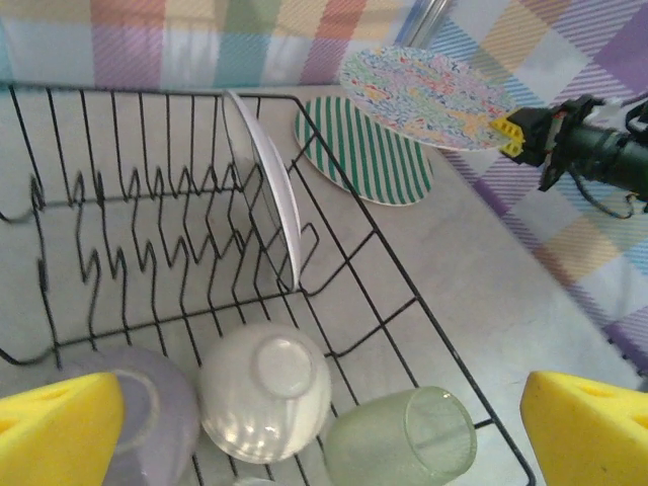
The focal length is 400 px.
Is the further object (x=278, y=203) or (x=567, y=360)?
(x=567, y=360)

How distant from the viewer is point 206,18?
0.545 metres

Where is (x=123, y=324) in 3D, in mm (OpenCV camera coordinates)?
(-177, 73, 359)

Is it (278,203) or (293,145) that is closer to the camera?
(278,203)

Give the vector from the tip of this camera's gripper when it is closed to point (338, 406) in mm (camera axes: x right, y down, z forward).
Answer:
(19, 125, 299)

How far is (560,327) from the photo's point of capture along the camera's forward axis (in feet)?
1.951

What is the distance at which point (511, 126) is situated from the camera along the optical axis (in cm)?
48.7

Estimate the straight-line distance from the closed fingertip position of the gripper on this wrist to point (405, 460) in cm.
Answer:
20.0

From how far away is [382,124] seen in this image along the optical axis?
0.477m

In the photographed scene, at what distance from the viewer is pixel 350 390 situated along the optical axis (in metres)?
0.403

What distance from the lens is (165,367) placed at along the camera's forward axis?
0.937ft

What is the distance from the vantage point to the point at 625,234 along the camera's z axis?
2.102 ft

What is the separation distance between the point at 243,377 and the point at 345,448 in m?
0.095

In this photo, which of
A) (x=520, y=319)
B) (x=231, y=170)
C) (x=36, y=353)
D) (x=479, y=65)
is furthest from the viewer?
(x=479, y=65)

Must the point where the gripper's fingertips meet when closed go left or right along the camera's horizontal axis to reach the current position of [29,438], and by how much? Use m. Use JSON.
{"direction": "left", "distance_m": 0.049}

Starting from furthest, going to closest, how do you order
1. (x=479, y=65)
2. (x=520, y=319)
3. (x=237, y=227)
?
(x=479, y=65) → (x=520, y=319) → (x=237, y=227)

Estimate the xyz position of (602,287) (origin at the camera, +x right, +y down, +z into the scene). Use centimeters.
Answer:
(49.4, 7.4, 68.3)

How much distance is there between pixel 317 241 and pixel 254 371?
21.9 centimetres

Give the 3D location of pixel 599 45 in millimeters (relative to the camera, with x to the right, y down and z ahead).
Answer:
(433, -307, 606)

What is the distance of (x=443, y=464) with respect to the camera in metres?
0.250

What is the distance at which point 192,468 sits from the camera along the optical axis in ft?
1.032

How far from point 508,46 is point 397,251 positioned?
1.496 ft

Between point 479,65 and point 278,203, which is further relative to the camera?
point 479,65

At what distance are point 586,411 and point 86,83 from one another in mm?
623

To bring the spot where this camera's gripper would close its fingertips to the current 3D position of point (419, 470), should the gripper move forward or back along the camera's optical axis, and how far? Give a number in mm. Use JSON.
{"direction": "forward", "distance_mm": 156}

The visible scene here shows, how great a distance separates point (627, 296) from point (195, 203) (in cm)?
70.2

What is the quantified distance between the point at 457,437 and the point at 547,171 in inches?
13.84
